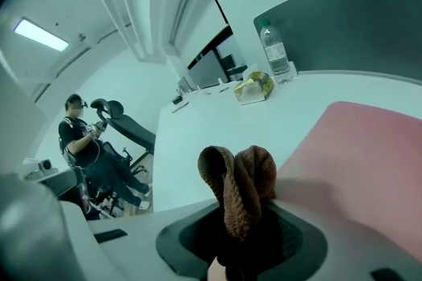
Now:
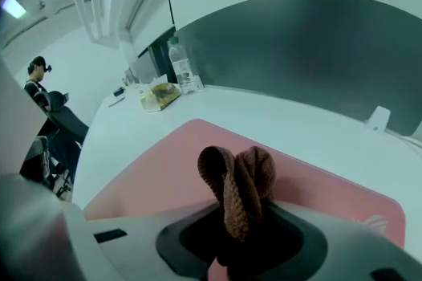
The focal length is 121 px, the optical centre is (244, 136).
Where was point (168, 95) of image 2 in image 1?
[265, 84]
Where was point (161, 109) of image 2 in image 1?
[265, 99]
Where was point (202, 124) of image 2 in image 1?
[351, 105]
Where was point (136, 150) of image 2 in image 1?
[273, 144]
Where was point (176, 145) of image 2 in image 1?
[344, 130]
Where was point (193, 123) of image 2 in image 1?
[338, 105]
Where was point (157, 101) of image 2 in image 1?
[260, 89]
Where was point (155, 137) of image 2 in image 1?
[293, 126]
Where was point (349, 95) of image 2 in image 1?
out of view
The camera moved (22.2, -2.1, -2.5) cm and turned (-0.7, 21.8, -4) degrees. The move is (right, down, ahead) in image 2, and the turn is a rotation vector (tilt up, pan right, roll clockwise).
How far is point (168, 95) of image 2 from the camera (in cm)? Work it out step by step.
Match in image 1: (265, 84)
Lens distortion: too large to triangulate
Depth by eye ≈ 40.4 cm
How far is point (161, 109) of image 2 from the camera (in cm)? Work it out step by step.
Match in image 1: (265, 99)
Lens distortion: too large to triangulate
Depth by eye ≈ 37.3 cm
